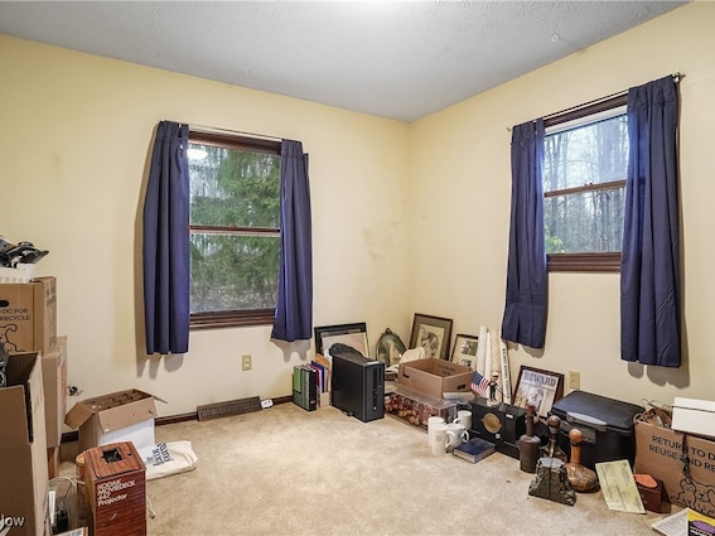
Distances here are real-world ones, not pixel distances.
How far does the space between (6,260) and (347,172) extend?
2.61m

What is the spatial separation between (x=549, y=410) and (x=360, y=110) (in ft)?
9.44

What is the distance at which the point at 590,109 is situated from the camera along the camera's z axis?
2808mm

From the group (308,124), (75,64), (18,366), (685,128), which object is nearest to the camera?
(18,366)

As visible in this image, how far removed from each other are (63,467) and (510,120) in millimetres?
3693

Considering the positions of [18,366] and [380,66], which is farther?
[380,66]

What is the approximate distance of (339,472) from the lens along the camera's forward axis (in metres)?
2.41

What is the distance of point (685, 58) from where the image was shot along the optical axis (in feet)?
7.78

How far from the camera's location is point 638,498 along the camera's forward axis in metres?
2.05

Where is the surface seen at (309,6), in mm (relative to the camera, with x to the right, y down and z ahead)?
(-253, -1381, 2333)

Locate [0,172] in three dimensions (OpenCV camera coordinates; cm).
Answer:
(-216, -58, 267)

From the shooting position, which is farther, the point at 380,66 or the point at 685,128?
the point at 380,66

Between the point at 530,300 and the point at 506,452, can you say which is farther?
the point at 530,300

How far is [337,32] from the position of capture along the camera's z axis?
259 centimetres

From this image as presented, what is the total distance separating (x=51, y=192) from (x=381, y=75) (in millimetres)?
2344

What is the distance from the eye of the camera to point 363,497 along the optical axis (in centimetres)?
216

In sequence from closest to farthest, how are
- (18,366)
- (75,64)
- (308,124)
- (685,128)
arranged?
1. (18,366)
2. (685,128)
3. (75,64)
4. (308,124)

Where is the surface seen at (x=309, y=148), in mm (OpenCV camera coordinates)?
(-406, -1018, 3747)

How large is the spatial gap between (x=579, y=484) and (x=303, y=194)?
2.66 metres

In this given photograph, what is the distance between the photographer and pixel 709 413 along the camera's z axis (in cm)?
201

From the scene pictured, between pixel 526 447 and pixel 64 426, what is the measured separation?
2.81 metres

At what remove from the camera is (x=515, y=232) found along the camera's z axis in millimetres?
3213

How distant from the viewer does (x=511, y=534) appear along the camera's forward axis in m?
1.87
